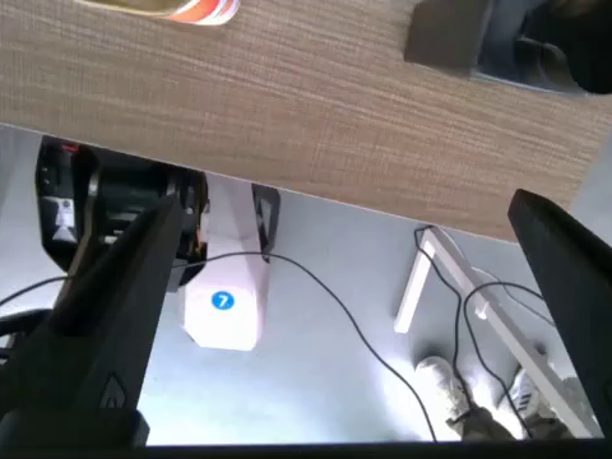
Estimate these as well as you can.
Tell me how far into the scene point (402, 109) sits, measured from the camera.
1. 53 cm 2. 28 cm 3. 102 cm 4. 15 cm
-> 2
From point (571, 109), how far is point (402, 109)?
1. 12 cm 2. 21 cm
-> 1
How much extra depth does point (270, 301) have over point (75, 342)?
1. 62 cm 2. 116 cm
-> 2
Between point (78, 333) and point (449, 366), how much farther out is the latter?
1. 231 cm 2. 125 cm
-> 2
